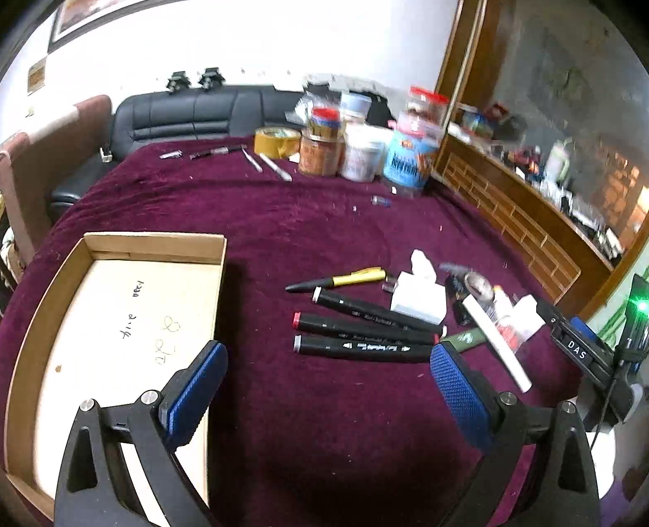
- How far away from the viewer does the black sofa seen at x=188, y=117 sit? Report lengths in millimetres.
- approximately 1073 mm
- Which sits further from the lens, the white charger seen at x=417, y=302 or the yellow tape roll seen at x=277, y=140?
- the yellow tape roll
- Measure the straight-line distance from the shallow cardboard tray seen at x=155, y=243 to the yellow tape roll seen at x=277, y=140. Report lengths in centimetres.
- approximately 36.9 cm
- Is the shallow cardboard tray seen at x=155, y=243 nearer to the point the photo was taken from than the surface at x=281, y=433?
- nope
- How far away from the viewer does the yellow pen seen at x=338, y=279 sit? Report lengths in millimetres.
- approximately 270 mm
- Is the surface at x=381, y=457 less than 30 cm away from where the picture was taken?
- yep
